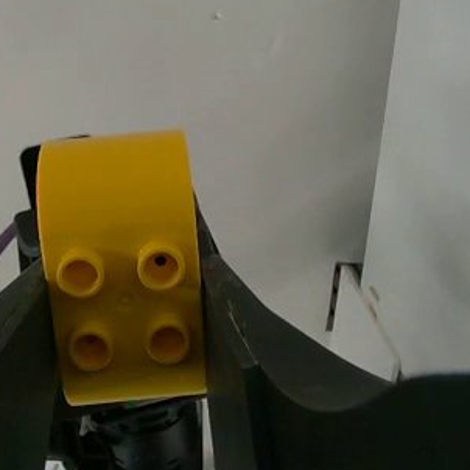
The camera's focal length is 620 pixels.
[request] What does the yellow curved lego near (x=115, y=193) measure across? [inches]
[reply] My estimate is 1.2 inches.
[request] How far does the yellow curved lego near (x=115, y=193) lie from the point of view of this shot? [inches]
[reply] I'd estimate 4.8 inches.
[request] How long is the yellow curved lego near (x=115, y=193), as best you can tell? [inches]
[reply] I'd guess 2.2 inches.
